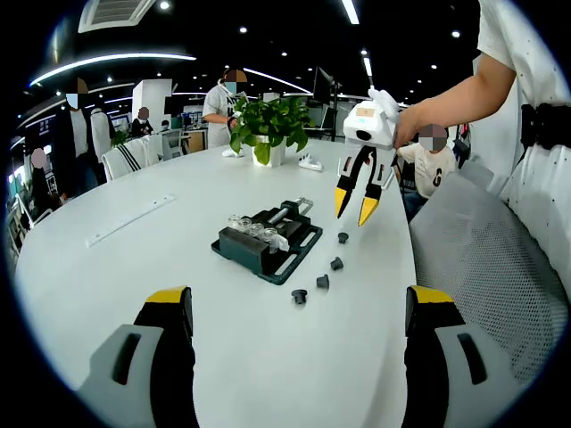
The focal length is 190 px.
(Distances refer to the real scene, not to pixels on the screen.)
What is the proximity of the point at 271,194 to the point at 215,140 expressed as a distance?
127.6 centimetres

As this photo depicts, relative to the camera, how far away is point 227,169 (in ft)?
2.320

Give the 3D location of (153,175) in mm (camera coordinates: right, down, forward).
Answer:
(-620, -151, 647)

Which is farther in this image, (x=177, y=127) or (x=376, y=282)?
(x=177, y=127)

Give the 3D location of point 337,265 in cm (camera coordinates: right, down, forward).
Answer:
(6.1, 7.9, 25.5)

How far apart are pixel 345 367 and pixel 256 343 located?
0.093 meters

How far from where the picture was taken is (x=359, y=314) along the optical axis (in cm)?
18.9

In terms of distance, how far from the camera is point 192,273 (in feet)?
0.750

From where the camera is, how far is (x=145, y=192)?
481mm

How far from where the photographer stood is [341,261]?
0.257 m

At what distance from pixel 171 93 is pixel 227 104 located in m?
5.017

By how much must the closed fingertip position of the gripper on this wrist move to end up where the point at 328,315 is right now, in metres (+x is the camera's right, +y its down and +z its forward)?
(0.035, 0.063, 0.074)

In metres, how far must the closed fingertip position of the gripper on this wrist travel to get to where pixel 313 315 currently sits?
0.098

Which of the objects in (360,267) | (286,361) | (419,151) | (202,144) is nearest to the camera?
(286,361)

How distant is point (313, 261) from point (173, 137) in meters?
3.262

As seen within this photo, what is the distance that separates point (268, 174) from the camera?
66.3cm

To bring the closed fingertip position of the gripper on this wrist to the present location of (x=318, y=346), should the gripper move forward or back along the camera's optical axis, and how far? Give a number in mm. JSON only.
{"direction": "forward", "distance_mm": 38}

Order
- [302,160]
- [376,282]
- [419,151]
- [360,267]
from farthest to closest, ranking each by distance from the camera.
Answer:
[419,151]
[302,160]
[360,267]
[376,282]

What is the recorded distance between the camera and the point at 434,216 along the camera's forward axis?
306 millimetres

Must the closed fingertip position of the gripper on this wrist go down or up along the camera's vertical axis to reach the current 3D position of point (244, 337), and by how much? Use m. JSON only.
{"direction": "down", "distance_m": 0.074}

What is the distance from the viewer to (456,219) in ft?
0.792

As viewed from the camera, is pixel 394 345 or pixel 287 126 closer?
pixel 394 345

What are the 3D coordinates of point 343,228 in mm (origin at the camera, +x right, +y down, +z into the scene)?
(97, 38, 362)

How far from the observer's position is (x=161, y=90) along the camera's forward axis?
3669mm

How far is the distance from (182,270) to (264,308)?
0.447ft

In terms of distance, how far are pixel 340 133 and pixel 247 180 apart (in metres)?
5.317
